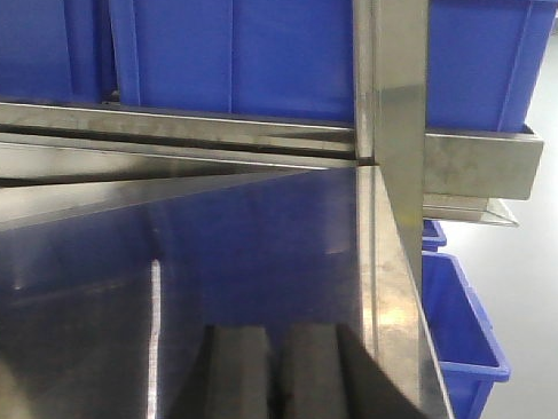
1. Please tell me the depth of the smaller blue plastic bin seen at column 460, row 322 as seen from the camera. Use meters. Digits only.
1.142
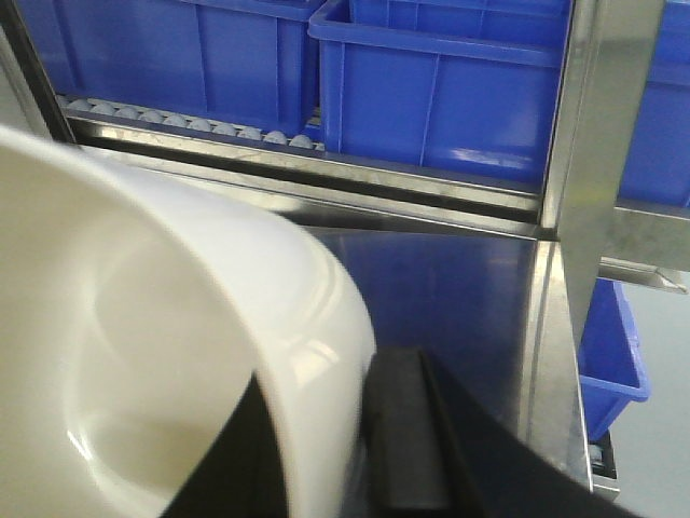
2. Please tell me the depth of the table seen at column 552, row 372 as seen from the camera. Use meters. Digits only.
0.428
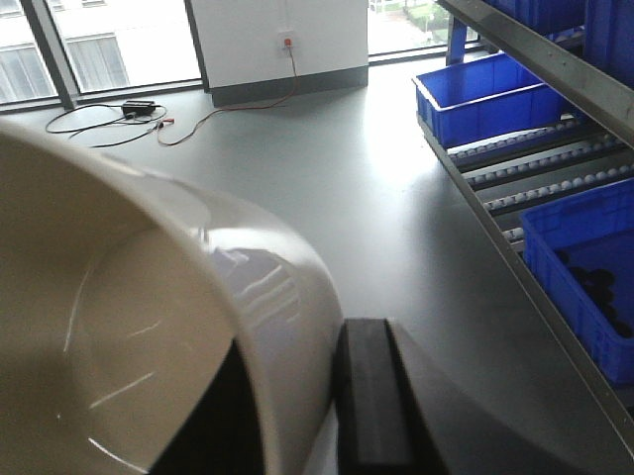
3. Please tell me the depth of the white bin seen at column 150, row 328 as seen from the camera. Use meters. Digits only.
0.158
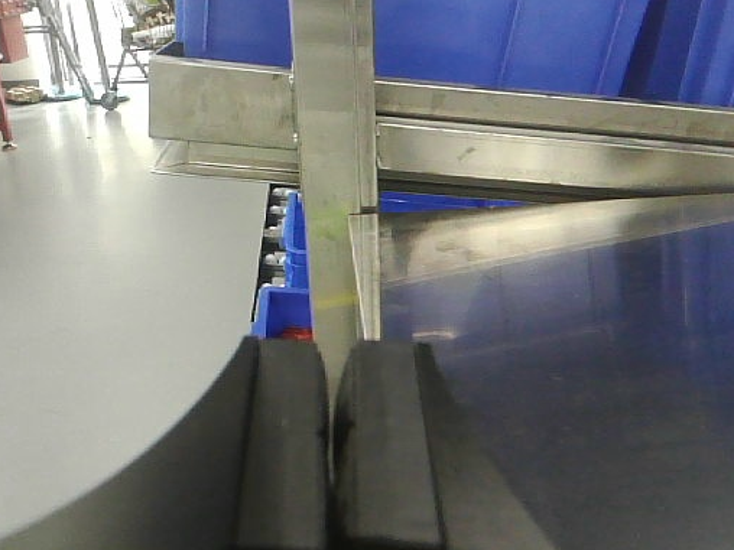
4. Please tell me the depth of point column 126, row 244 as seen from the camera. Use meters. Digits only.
2.539
